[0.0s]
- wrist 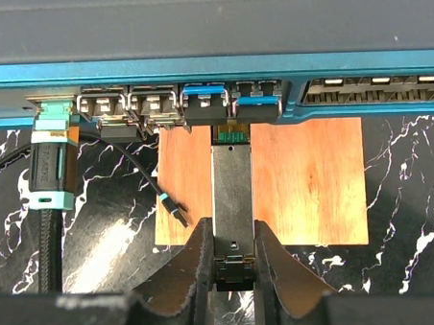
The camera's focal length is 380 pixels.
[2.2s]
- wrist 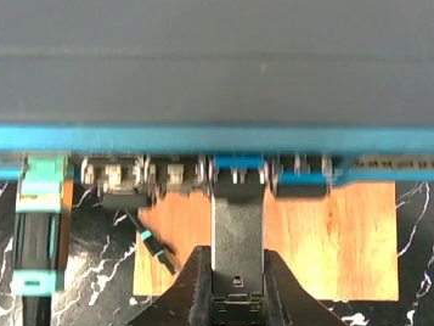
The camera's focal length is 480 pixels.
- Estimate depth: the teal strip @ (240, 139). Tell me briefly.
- The depth is 102mm.
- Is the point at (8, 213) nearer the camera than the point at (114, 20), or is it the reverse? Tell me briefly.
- The point at (114, 20) is closer to the camera.
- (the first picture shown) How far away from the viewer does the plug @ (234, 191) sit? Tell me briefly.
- Looks like 129mm.
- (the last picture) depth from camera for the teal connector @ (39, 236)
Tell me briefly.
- It's roughly 119mm from the lens.
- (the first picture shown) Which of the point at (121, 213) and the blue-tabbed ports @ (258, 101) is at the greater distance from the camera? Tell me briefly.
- the point at (121, 213)
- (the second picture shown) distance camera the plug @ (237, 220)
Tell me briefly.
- Close to 125mm.
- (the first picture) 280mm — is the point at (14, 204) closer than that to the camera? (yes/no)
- no
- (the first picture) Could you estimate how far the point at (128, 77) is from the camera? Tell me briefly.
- Somewhere near 101mm.
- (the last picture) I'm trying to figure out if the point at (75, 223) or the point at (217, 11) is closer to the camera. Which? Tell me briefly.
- The point at (217, 11) is the nearer one.
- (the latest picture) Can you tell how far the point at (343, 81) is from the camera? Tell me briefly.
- Somewhere near 104mm.
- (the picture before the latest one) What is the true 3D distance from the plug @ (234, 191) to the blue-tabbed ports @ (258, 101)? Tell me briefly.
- Around 37mm, point to point.
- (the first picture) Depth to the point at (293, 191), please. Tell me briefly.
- Estimated at 395mm.
